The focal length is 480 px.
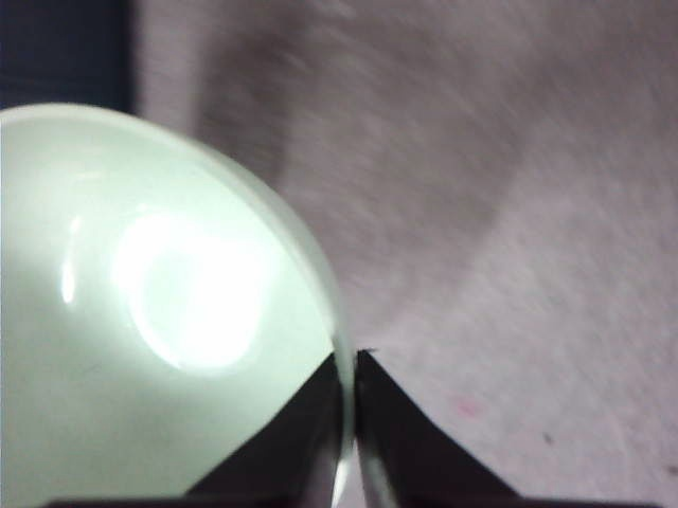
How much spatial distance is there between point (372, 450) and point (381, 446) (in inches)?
0.41

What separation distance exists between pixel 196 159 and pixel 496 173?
0.122 metres

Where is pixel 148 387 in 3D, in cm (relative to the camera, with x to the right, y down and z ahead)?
(-7.8, 5.3, 18.7)

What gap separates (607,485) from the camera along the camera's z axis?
8.47 inches

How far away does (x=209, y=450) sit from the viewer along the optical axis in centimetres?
17.1

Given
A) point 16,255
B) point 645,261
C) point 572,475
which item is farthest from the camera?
point 572,475

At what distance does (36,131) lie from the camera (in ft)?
0.443

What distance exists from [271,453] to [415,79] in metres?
0.153

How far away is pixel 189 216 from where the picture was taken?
0.173m

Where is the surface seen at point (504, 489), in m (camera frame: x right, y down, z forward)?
(0.022, 0.034, 0.069)

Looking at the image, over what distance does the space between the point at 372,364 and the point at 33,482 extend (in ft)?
0.397

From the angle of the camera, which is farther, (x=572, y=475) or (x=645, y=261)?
(x=572, y=475)

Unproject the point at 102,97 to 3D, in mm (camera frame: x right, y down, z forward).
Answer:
(-108, -68, 211)

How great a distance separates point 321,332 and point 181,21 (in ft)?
0.465

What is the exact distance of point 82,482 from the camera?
0.158m

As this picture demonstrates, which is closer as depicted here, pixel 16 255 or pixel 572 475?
pixel 16 255

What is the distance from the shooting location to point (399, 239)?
0.205 m

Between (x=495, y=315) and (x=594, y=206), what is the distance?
59 millimetres

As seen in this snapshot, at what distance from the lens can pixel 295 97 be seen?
199 millimetres

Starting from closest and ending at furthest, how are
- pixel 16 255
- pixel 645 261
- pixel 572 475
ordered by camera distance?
pixel 16 255 → pixel 645 261 → pixel 572 475

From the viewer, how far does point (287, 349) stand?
6.88 inches

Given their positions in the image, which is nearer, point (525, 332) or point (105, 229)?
point (105, 229)

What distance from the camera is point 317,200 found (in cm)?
20.8
